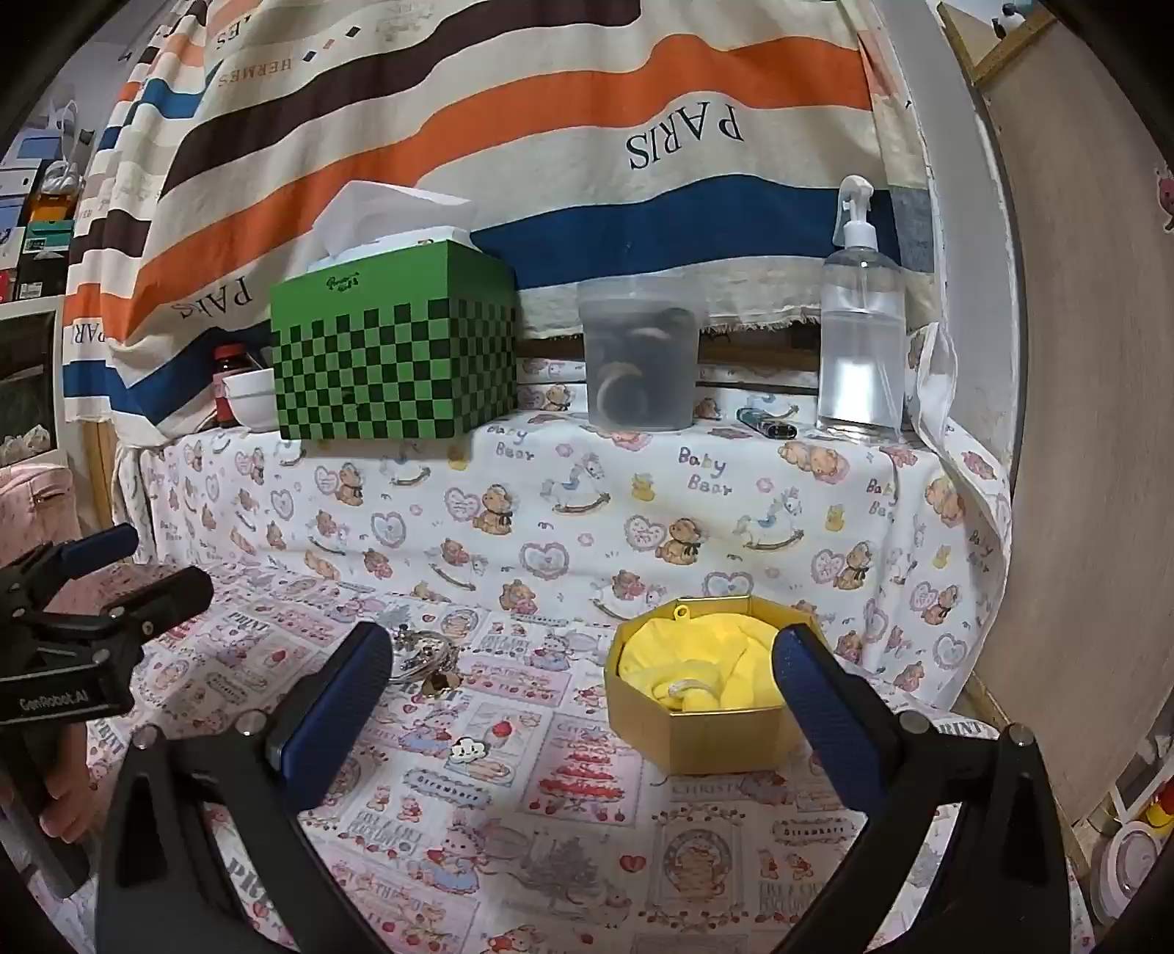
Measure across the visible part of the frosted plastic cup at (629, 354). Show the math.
Actual size: about 7.8 cm
Edge pixels: (585, 356), (697, 351)
Size in the image = sqrt((697 - 585)^2 + (356 - 351)^2) = 112 px
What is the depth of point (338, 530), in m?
0.352
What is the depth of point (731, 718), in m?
0.171
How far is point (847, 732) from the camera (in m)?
0.064
